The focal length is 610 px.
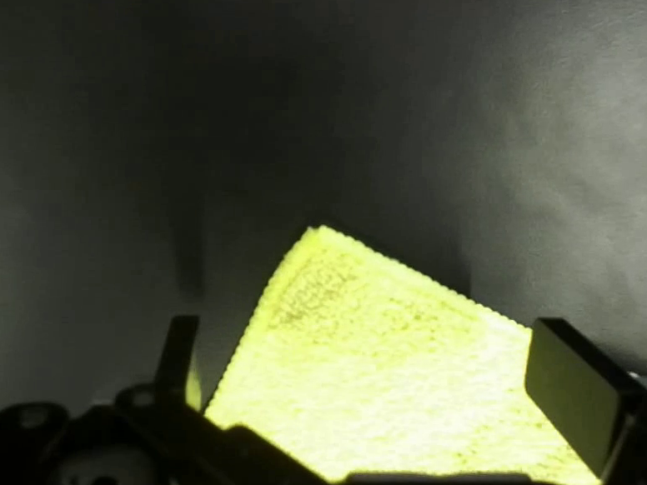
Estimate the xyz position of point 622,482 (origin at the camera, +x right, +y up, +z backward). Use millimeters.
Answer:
(42, -34, -92)

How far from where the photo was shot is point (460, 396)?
0.640 ft

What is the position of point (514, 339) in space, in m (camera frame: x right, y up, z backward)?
(0.057, -0.029, -0.192)

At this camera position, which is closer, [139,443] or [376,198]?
[139,443]

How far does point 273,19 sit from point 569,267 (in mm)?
111

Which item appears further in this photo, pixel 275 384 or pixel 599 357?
pixel 275 384

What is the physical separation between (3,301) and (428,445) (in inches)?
5.45

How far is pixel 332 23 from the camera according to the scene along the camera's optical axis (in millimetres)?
163

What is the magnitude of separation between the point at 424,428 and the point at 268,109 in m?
0.110

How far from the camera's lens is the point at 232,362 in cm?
18.4

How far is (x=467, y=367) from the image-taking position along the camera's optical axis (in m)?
0.193

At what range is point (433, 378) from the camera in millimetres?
193

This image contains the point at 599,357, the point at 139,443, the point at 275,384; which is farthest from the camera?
the point at 275,384

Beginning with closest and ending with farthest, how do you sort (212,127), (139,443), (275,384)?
1. (139,443)
2. (212,127)
3. (275,384)

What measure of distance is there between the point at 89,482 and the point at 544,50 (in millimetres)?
152

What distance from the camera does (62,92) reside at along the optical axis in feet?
0.521

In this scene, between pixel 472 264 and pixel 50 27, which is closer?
pixel 50 27

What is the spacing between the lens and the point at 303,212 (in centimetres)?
17.5

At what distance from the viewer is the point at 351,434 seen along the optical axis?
7.65 inches

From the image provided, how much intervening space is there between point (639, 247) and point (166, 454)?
153mm

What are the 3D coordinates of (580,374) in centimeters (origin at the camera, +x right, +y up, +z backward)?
(5.6, -2.9, -14.2)

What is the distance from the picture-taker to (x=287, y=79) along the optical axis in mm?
165

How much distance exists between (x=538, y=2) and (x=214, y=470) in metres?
0.144
